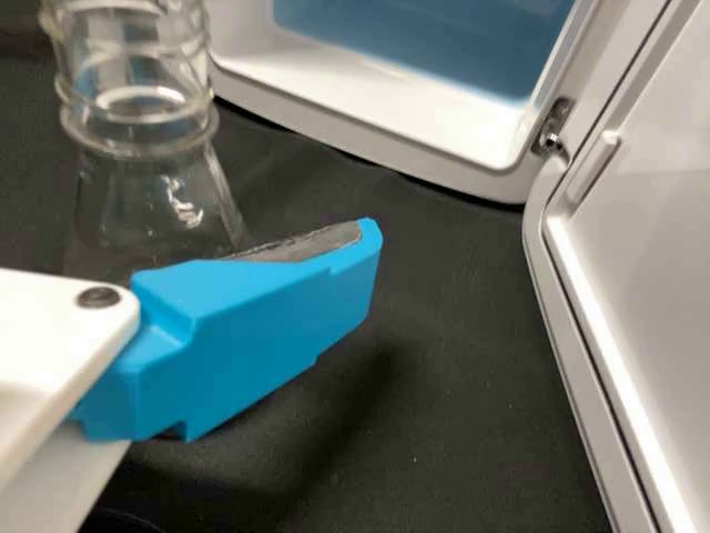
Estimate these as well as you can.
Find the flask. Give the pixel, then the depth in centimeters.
(134, 123), 11.9 centimeters
